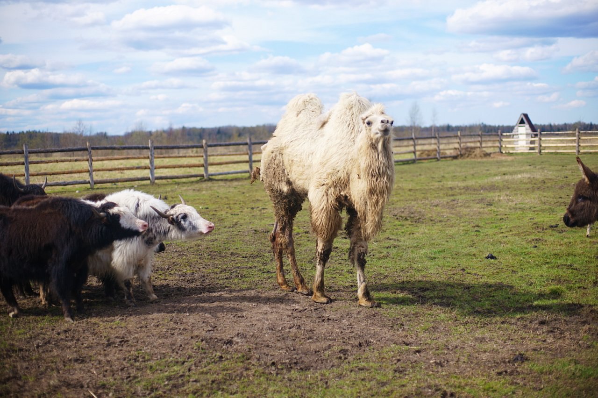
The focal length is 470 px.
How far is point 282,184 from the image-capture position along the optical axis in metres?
6.97

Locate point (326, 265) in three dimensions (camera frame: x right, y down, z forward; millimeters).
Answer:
(473, 1126, 8039)

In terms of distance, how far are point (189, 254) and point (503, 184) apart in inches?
507

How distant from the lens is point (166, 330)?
5047 millimetres

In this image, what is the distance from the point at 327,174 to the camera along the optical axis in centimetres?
604

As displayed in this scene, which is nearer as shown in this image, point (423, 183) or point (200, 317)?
point (200, 317)

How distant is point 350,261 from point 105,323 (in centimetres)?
302

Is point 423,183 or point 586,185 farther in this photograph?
point 423,183

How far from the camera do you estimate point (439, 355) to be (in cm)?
450

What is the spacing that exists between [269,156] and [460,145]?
93.0 ft

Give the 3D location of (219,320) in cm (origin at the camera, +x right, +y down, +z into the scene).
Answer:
(-91, 139, 539)

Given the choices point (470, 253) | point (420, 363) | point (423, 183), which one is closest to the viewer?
point (420, 363)

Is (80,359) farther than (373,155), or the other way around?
(373,155)

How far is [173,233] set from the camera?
6.27 meters

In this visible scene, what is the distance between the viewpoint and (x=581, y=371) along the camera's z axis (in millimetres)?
4070

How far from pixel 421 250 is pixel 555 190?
8.53 metres

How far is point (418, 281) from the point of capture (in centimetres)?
697

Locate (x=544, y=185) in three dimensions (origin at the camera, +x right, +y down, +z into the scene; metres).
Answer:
(8.48, -0.46, 16.30)

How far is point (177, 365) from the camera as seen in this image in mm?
4289

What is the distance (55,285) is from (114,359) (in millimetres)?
1521

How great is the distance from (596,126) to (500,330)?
74.0m

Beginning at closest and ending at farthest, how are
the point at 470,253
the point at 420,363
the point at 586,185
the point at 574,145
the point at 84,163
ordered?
the point at 420,363
the point at 586,185
the point at 470,253
the point at 574,145
the point at 84,163

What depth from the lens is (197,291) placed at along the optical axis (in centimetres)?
664
